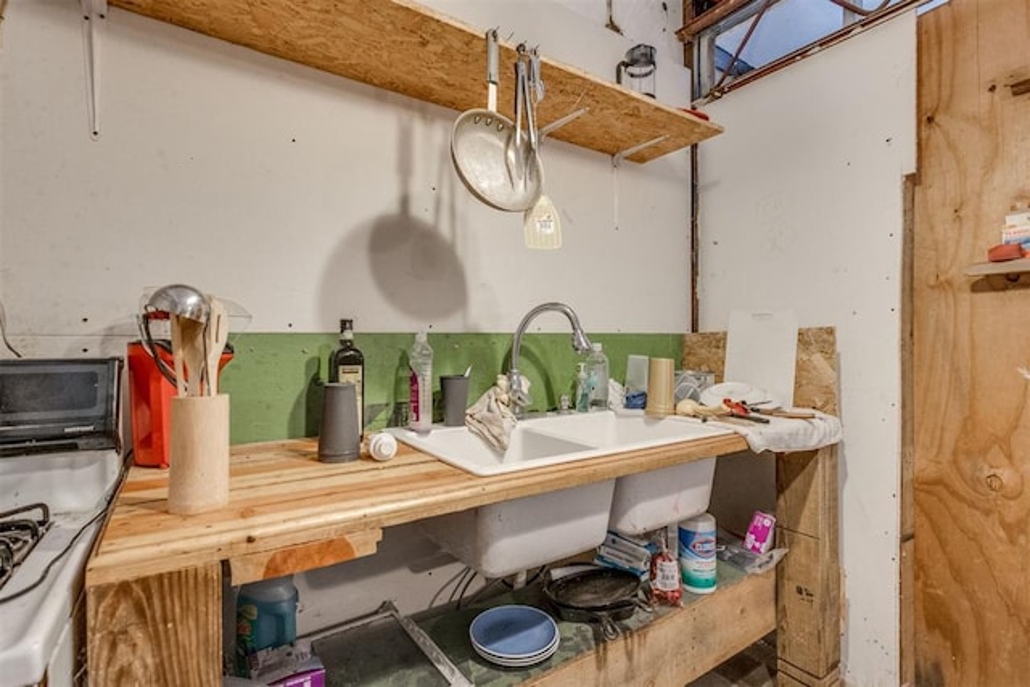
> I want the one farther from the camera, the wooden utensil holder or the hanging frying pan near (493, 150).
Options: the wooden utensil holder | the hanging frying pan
the hanging frying pan
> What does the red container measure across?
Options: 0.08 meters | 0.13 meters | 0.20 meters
0.20 meters
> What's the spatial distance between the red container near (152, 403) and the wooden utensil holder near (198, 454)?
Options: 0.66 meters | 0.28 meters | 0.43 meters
0.28 meters
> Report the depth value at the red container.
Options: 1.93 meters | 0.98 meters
0.98 meters
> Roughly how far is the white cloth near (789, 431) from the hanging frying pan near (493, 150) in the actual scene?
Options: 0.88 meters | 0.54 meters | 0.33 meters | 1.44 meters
0.88 meters
